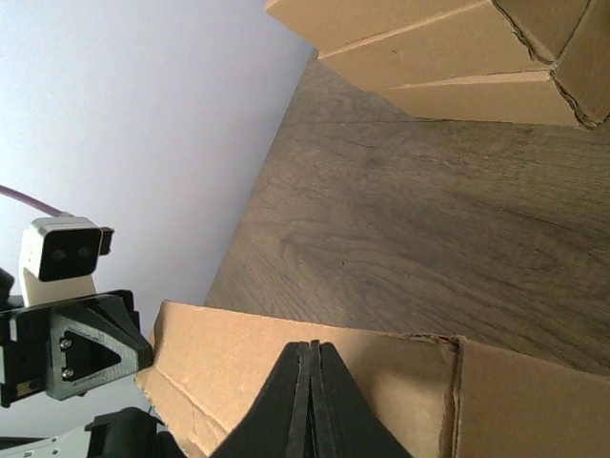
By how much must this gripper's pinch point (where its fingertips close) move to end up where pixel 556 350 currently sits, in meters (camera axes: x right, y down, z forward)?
(0.148, 0.038, 0.122)

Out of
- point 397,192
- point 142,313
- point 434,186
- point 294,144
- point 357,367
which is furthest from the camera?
point 142,313

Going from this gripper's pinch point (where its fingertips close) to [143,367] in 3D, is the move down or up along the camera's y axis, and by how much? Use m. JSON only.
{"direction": "down", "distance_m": 0.058}

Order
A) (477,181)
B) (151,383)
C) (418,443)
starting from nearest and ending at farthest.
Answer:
(418,443) → (151,383) → (477,181)

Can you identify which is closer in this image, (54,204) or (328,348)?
(328,348)

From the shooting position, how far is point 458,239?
299 mm

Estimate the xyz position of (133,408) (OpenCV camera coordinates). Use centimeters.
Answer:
(-22.9, 24.3, 49.8)

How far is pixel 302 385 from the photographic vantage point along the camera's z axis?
2.84 inches

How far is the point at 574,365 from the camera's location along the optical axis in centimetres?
20.8

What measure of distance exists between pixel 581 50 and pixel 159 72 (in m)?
0.649

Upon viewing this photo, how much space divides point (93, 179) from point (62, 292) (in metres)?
0.453

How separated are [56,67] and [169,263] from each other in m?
0.393

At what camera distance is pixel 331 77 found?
59.9cm

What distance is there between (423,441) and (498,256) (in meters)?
0.231

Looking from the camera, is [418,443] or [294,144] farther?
[294,144]

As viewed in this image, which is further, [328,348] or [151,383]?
[151,383]

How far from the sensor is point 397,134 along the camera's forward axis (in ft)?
1.345

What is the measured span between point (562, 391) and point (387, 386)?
37 mm

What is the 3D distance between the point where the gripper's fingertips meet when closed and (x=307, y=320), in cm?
34.9

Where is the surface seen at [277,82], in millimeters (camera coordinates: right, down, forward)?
(-53, -302, 767)

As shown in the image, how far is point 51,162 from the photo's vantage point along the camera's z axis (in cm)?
63.3

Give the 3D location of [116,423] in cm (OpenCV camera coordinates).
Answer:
(-24.0, 25.0, 47.4)

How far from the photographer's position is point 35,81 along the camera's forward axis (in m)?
0.598

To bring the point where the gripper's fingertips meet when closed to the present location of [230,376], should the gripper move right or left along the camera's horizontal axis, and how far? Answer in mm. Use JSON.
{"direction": "left", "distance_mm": 31}

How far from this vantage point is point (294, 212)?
1.808ft

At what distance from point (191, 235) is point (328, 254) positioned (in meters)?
0.412

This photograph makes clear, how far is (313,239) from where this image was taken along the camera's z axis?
48.5 centimetres
